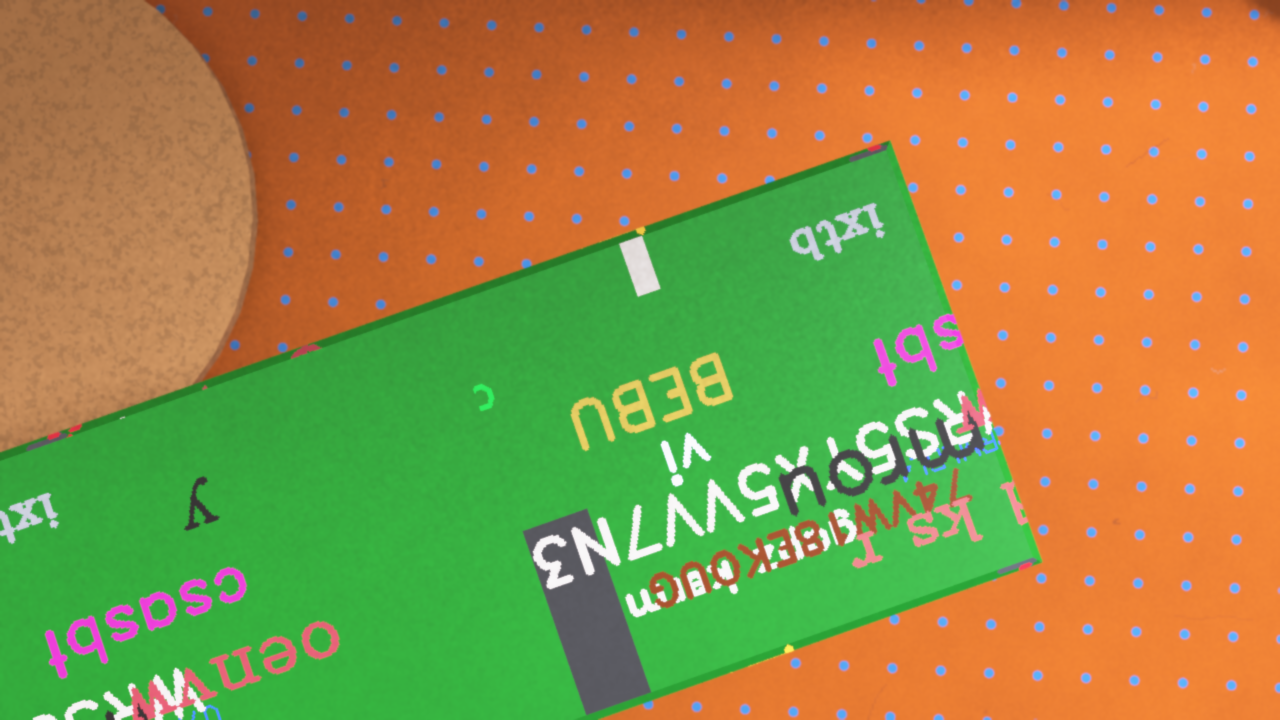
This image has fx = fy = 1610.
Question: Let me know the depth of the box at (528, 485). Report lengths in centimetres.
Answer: 13.4 cm

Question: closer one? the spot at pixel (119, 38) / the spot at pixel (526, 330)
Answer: the spot at pixel (526, 330)

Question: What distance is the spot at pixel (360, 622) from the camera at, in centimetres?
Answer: 13.4 cm

